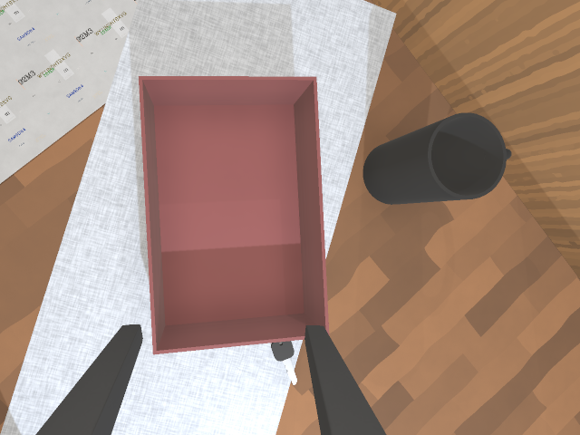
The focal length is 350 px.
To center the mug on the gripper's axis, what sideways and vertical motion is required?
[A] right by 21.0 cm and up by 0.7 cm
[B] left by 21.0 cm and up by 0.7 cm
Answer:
A
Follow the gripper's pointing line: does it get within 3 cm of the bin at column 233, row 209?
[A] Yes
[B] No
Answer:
B
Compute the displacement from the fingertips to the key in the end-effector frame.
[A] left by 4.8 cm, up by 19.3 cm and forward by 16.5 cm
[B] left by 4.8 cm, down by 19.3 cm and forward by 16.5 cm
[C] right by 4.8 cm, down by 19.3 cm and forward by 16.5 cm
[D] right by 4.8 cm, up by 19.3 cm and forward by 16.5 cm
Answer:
C
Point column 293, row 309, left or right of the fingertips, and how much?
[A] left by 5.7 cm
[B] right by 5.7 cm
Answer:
B
